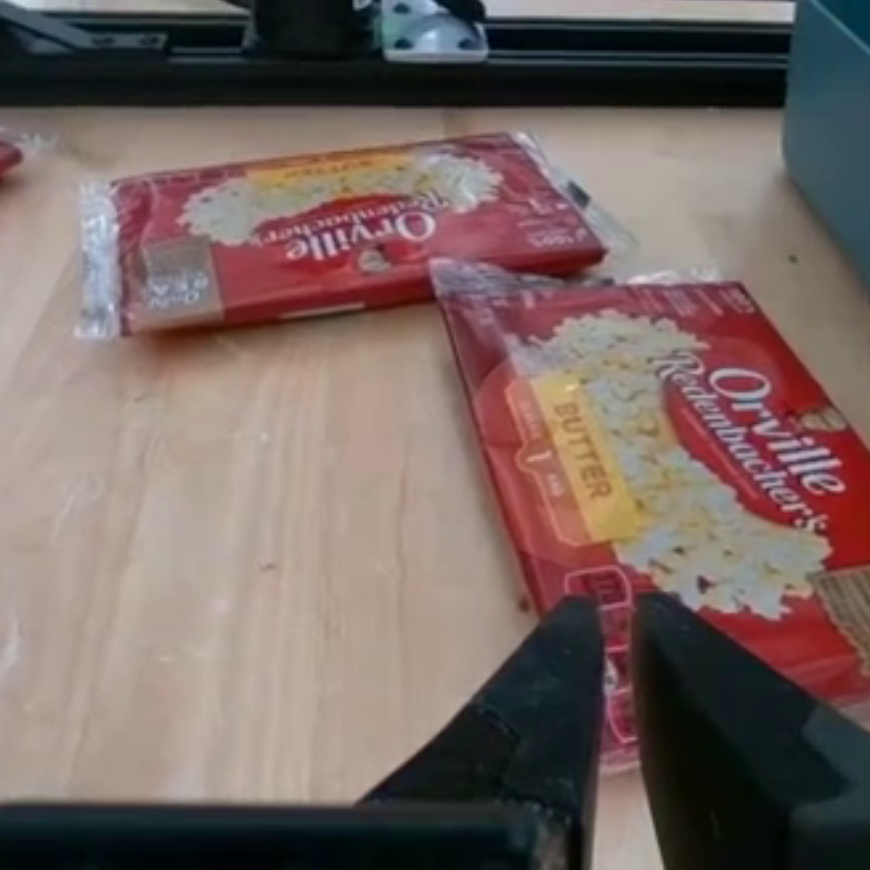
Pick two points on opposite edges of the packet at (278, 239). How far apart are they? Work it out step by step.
Real size ~ 17.4 cm
Endpoints: (85, 262), (586, 203)
Size in pixels = sqrt((586 - 85)**2 + (262 - 203)**2) = 504 px
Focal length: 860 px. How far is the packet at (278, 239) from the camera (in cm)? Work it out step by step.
Depth = focal length * real size / size in pixels = 860 * 17.4 / 504 = 29.7 cm
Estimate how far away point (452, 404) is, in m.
0.253
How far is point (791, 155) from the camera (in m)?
0.346
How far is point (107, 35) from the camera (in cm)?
39.1
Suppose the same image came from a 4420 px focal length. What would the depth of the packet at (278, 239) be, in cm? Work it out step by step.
Depth = focal length * real size / size in pixels = 4420 * 17.4 / 504 = 152.6 cm
